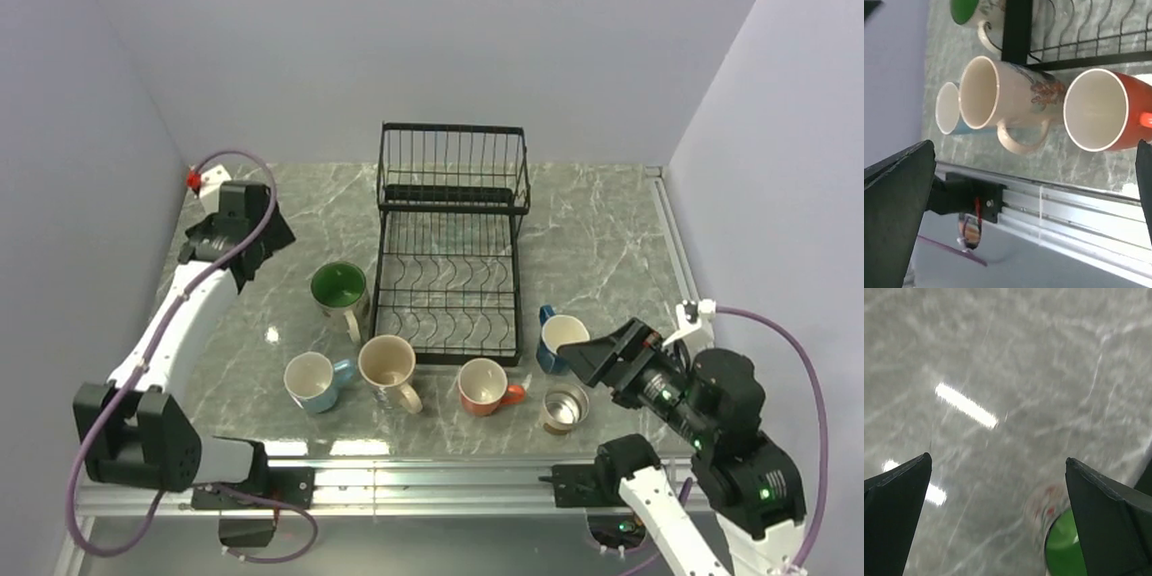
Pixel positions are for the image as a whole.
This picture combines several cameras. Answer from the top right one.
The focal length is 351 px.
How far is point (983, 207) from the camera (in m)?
0.644
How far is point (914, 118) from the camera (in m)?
0.904
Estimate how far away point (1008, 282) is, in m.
0.588
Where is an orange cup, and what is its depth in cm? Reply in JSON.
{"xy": [1106, 110], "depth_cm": 39.8}
